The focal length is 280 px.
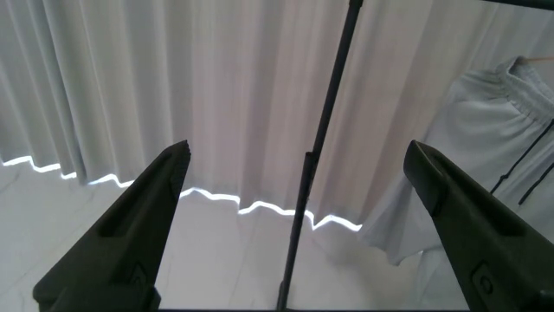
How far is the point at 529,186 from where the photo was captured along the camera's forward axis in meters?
0.54

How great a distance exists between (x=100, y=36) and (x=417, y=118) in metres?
1.42

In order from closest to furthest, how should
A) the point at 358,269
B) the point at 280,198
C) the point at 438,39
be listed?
the point at 438,39
the point at 358,269
the point at 280,198

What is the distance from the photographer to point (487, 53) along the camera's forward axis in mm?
1037

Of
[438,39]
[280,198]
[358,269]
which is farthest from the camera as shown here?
[280,198]

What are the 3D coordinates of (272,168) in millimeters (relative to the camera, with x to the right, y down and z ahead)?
(-15, 61, 1539)

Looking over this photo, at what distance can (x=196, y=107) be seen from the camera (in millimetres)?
1373

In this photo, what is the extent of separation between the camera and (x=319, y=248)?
1384 mm

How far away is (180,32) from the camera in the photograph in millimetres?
1185

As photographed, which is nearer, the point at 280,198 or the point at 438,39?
the point at 438,39

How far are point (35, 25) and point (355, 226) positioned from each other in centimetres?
175.8

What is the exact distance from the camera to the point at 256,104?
1319mm

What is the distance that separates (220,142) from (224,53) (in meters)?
0.45

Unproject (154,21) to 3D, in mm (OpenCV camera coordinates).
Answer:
(-503, -568, 1165)

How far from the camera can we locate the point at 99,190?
4.955 ft

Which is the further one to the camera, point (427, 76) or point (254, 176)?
point (254, 176)

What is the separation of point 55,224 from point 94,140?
0.45 m

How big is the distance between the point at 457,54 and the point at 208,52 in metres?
1.00

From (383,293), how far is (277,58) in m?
1.13

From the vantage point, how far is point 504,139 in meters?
0.57

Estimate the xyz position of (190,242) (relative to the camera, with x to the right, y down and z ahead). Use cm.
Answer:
(-40.1, 40.5, 134.0)

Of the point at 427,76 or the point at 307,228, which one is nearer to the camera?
the point at 427,76

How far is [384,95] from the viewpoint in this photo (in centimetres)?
118.1
